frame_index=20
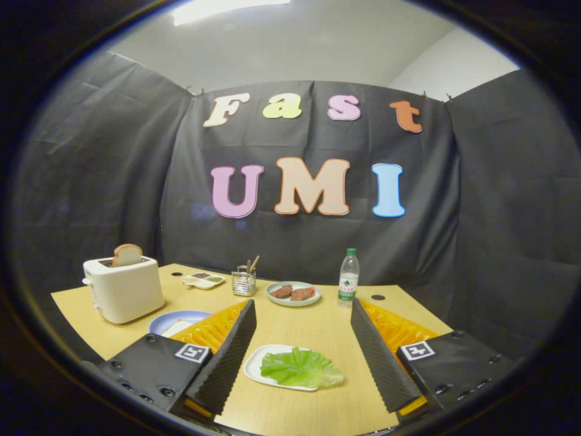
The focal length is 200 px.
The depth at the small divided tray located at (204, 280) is 0.776 m.
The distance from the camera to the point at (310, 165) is 1.012 m.
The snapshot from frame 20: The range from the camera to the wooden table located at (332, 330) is 0.452 m.
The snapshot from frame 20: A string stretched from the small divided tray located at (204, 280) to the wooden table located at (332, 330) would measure 0.593 m.
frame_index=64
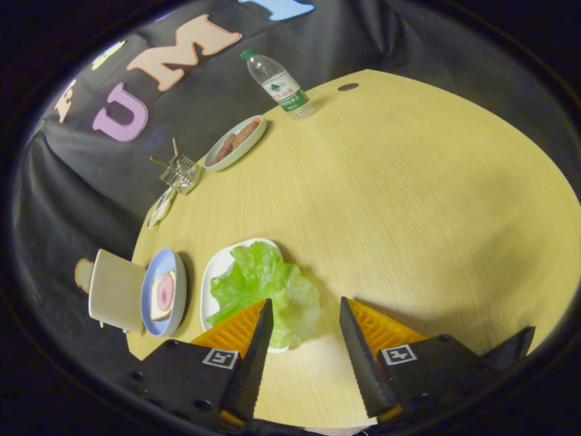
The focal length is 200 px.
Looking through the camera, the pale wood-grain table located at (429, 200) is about 0.157 m away.
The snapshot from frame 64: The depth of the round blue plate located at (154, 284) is 0.340 m.
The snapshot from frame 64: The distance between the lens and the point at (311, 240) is 0.210 m.
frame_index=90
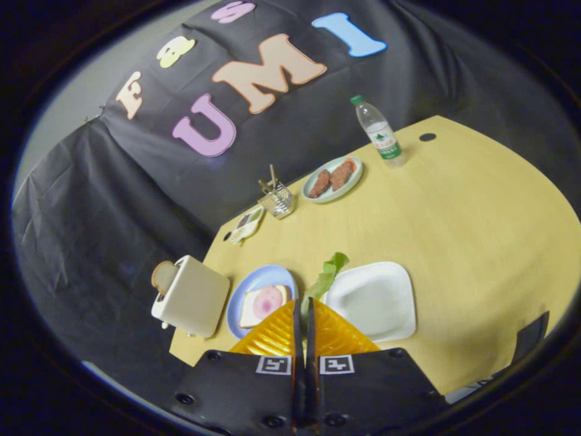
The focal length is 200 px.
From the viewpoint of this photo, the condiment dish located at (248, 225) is 0.774 m away.
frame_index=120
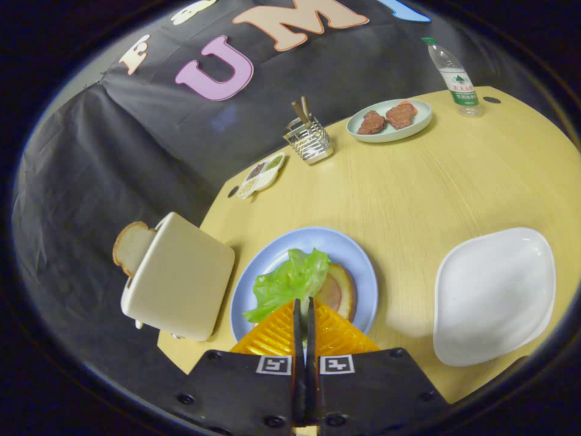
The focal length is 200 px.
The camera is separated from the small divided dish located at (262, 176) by 0.573 m.
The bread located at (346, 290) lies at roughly 0.184 m from the camera.
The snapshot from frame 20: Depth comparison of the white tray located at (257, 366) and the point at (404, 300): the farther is the point at (404, 300).
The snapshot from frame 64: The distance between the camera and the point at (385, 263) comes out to 0.153 m.
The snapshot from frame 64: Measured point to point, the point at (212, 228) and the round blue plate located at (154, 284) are 0.215 m apart.
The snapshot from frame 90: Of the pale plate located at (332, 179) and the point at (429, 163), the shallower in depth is the point at (429, 163).
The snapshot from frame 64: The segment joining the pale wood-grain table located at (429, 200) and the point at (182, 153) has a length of 0.940 m.
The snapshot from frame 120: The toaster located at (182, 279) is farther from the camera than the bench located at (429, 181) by 0.047 m.
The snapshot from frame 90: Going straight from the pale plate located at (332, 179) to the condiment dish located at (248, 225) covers 0.389 m.
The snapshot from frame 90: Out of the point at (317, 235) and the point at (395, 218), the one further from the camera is the point at (317, 235).
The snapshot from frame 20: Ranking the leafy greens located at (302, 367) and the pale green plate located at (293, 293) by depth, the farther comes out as the pale green plate.
